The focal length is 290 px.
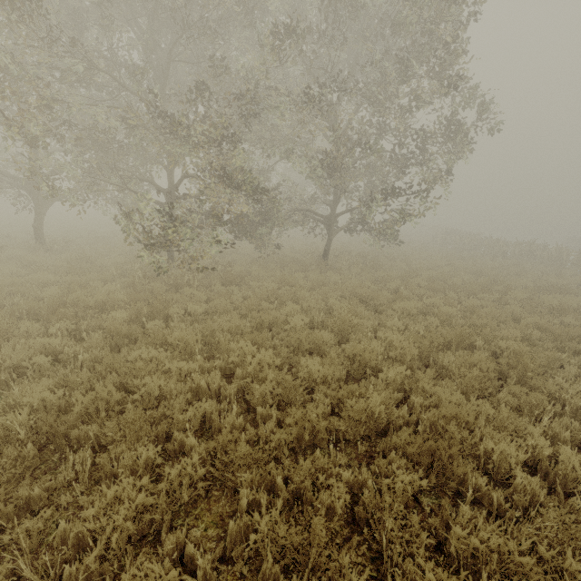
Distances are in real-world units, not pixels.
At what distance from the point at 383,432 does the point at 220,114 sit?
28.4 ft

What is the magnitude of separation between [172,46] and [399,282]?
11648 mm

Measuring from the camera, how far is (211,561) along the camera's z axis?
260 centimetres

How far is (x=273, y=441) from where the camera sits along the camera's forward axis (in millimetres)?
3973

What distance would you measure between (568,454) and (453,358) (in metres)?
2.74

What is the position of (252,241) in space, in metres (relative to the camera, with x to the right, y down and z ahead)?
(-1.74, -2.29, 13.45)

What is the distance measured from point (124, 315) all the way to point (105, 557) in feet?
16.2

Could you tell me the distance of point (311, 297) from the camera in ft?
31.9

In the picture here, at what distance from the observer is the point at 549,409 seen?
4.84 metres

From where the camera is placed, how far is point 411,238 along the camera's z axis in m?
34.3

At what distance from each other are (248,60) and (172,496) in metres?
11.0

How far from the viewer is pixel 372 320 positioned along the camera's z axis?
25.9 ft

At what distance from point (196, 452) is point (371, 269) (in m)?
13.3

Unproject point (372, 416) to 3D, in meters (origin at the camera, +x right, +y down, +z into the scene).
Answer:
(1.17, 1.79, 4.12)

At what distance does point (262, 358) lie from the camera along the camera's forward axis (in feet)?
16.8

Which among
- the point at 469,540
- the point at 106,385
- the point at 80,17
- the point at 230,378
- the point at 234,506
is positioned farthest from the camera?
the point at 80,17

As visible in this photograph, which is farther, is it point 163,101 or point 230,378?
point 163,101

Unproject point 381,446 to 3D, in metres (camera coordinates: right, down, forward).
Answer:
(1.28, 2.18, 4.06)

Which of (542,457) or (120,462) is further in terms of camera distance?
(542,457)

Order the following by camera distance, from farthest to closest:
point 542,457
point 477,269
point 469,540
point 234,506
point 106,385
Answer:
point 477,269, point 106,385, point 542,457, point 234,506, point 469,540

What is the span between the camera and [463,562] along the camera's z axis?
9.07 feet

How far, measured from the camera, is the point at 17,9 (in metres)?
6.28

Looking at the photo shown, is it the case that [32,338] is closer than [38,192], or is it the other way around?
[32,338]
